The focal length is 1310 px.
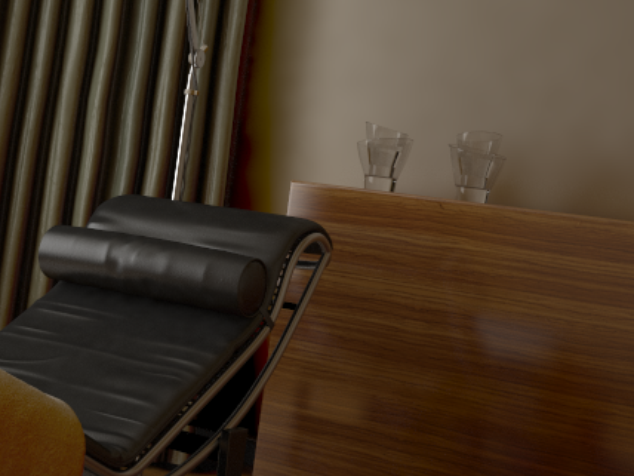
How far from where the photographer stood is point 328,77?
13.4 feet

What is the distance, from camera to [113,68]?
12.8 feet

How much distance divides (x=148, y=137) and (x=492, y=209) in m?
1.13

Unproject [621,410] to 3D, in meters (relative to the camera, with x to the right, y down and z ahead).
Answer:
(0.70, 0.39, 3.21)

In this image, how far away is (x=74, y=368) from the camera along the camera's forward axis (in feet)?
9.16

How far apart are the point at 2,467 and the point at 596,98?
217 cm

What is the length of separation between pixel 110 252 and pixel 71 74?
1.09 meters

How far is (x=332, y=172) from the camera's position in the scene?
160 inches

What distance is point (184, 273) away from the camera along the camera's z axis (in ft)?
9.41

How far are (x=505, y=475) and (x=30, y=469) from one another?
1479mm

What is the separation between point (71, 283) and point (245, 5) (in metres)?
1.26

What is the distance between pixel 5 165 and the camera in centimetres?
386

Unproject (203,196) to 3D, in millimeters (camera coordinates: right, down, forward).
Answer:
(-345, -126, 3987)

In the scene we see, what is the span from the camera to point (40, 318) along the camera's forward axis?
9.81ft

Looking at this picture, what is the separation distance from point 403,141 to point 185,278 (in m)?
0.99

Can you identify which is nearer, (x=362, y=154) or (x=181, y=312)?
(x=181, y=312)

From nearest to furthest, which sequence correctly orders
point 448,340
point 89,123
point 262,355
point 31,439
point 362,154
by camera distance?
point 31,439 < point 448,340 < point 362,154 < point 89,123 < point 262,355

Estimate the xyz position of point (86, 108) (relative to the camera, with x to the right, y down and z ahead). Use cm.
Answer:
(-70, -39, 392)

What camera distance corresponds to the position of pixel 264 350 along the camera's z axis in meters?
4.15

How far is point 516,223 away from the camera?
3.34 meters

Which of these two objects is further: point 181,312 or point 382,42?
point 382,42

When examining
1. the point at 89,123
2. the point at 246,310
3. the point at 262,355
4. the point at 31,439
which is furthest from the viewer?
the point at 262,355

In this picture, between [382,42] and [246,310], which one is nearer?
[246,310]
